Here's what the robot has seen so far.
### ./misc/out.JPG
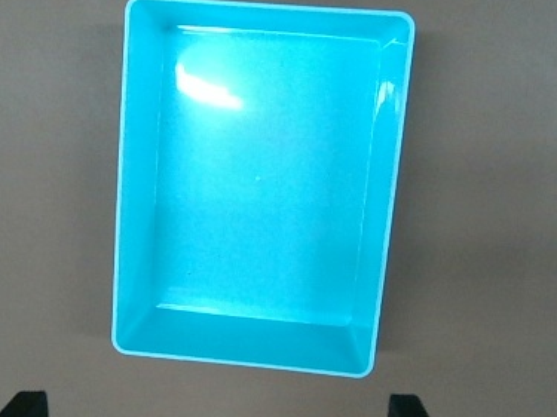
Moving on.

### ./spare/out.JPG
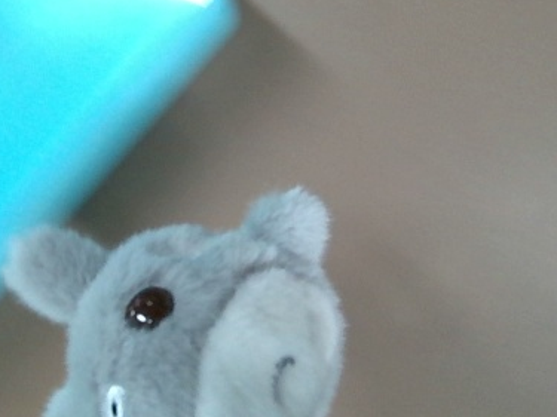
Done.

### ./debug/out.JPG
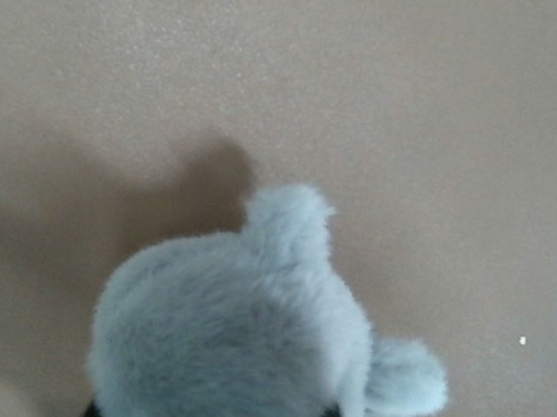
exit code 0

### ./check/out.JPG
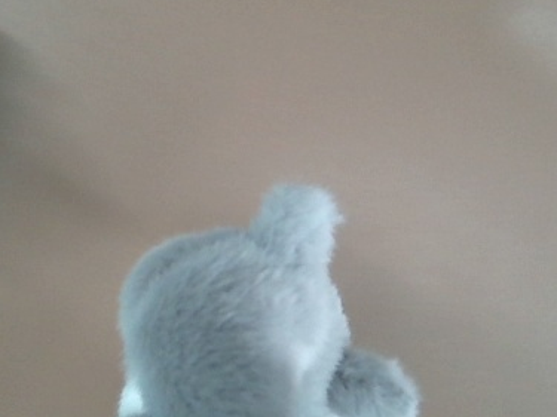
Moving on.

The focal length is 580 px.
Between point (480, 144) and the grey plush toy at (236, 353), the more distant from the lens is point (480, 144).
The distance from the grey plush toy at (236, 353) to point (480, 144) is 13 inches.
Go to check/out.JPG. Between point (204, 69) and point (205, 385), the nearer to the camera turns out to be point (205, 385).
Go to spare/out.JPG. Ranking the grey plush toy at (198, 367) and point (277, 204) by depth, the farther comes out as point (277, 204).
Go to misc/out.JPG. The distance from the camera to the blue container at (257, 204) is 24 inches.
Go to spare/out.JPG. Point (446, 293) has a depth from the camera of 13 inches.
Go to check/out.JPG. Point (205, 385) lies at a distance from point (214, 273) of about 1 inch.
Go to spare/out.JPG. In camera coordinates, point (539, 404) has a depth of 13 inches.
